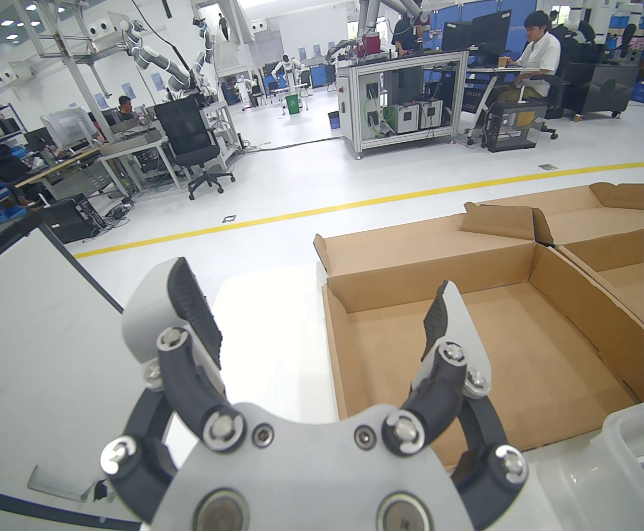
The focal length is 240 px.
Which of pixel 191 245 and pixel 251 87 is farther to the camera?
pixel 251 87

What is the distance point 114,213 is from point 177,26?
2.755 metres

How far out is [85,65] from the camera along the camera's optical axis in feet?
9.847

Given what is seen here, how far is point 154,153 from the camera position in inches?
131.20

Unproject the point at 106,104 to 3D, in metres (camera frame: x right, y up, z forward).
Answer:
(-3.181, 2.508, 3.406)

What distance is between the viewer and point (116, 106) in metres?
3.477

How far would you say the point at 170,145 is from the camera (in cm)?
274.2

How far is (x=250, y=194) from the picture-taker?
2.625 m

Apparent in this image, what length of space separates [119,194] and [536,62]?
5.474m

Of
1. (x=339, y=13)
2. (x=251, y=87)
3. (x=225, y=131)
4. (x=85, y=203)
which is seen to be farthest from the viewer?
(x=251, y=87)

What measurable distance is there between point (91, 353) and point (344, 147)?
11.210ft

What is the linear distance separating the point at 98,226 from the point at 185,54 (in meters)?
2.773

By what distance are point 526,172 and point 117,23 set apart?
4962 millimetres

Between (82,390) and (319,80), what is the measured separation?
22.679ft

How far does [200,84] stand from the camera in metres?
3.176

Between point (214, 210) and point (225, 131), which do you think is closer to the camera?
point (214, 210)

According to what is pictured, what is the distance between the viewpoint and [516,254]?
1.117 ft

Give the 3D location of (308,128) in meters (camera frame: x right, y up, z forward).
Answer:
(-0.096, 2.470, 4.199)

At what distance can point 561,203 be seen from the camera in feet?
1.656

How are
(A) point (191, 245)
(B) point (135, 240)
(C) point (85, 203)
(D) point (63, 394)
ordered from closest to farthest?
(D) point (63, 394)
(A) point (191, 245)
(B) point (135, 240)
(C) point (85, 203)

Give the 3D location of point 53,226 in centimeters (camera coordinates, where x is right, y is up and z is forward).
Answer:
(-298.6, 48.8, 255.1)

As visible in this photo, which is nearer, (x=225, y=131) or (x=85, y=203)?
(x=85, y=203)

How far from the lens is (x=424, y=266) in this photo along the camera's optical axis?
0.348 meters
